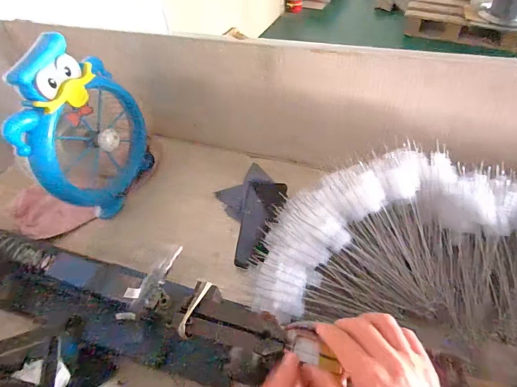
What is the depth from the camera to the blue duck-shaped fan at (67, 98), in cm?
57.1
